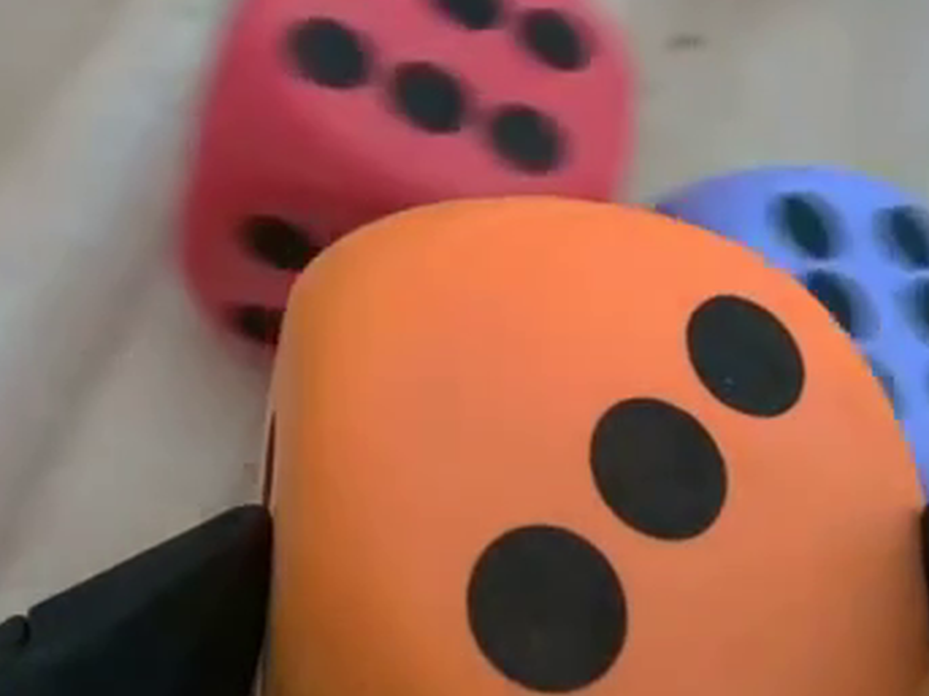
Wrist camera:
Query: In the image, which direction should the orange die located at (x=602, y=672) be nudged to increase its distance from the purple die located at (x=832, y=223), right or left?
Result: left
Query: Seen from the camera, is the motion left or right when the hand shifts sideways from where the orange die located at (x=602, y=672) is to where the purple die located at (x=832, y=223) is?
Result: right
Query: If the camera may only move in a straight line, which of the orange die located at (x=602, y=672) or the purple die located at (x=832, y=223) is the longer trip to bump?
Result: the purple die
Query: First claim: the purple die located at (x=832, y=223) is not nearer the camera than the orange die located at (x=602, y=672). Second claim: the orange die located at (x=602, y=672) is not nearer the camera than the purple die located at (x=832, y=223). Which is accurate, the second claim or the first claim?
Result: the first claim
